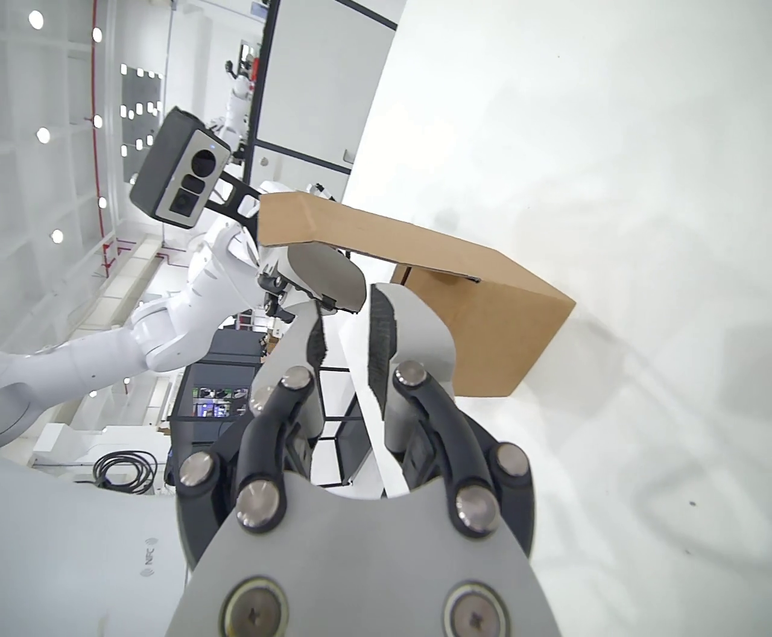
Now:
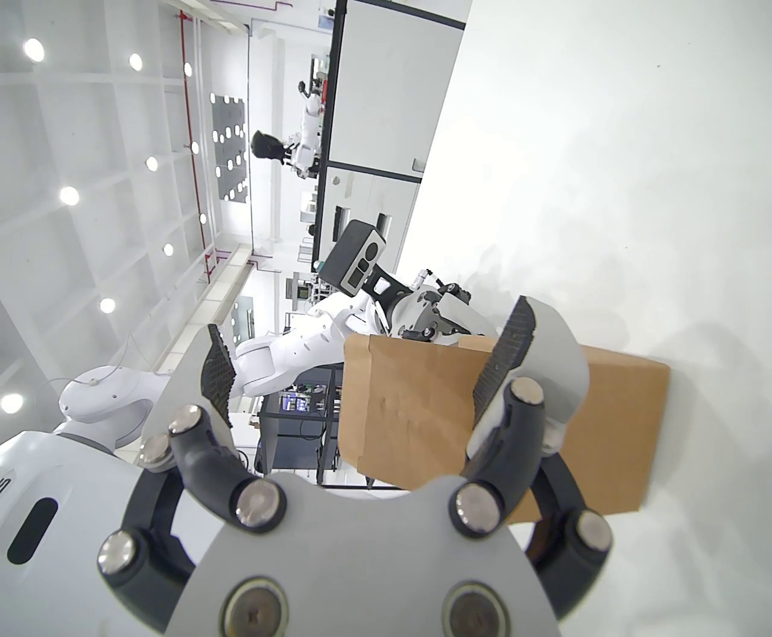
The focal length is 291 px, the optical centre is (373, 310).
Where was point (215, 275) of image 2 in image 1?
[114, 269]
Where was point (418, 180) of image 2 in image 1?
[348, 170]
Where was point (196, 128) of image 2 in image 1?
[101, 100]
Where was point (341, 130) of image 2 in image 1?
[271, 111]
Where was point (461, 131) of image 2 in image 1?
[391, 120]
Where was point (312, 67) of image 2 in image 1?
[241, 52]
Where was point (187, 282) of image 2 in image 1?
[80, 275]
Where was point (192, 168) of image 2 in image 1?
[93, 144]
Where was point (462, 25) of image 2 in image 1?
[394, 25]
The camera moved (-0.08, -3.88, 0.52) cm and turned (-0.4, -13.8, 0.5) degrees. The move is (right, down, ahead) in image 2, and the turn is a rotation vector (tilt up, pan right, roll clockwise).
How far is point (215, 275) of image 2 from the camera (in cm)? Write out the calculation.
Same point in image 1: (114, 269)
Lens distortion: small
With the camera's turn undone = (114, 269) rotated by (0.4, 13.8, -0.5) degrees = (219, 275)
Parallax in x = 219 - 215 = 4 px, too small to triangulate
Depth ≈ 607.0 cm
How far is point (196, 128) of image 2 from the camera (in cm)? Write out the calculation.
Same point in image 1: (101, 100)
Lens distortion: too large to triangulate
Depth ≈ 529.0 cm
